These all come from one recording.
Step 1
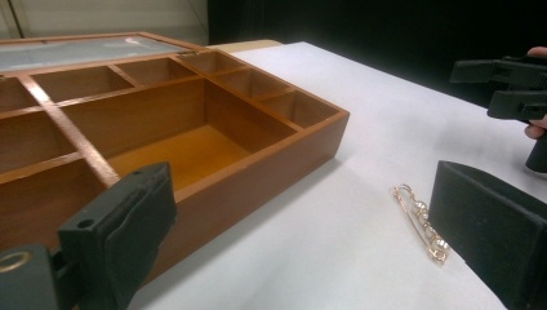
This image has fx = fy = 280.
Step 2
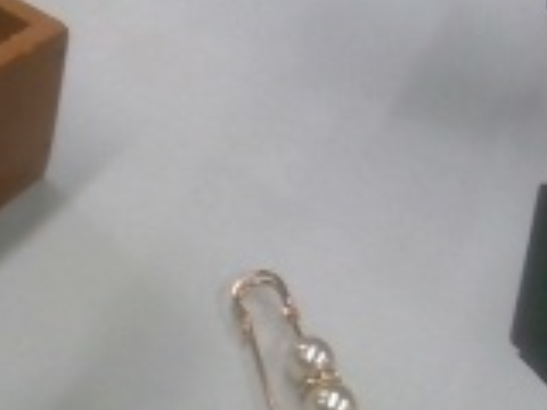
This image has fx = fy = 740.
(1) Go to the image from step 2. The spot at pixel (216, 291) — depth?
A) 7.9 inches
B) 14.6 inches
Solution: A
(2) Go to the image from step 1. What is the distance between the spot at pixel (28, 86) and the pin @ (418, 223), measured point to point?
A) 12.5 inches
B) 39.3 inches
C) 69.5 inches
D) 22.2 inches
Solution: A
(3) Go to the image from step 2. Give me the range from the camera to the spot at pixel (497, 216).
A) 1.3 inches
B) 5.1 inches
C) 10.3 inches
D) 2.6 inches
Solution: C
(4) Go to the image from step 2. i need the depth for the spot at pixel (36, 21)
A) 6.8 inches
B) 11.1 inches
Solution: A
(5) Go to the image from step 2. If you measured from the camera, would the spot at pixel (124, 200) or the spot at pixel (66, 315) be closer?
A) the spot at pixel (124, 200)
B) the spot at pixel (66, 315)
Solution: B
